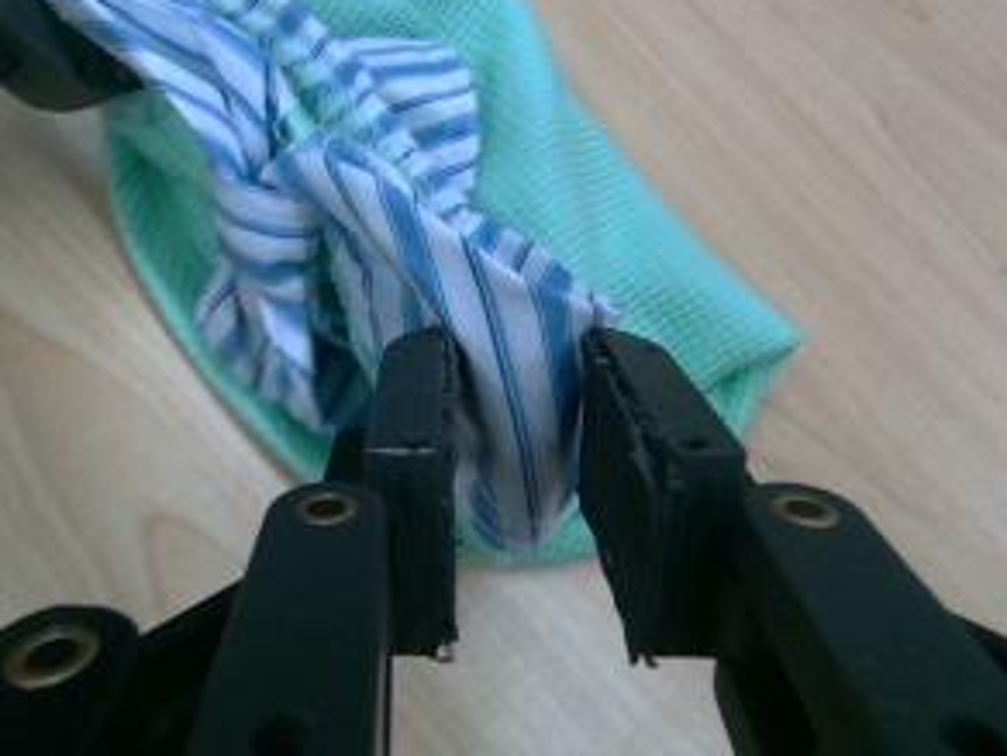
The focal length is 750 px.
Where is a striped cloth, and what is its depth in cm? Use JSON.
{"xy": [346, 174], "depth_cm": 9.8}
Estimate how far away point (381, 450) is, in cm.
7.3
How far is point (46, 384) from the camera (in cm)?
15.4
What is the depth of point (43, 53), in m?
0.13
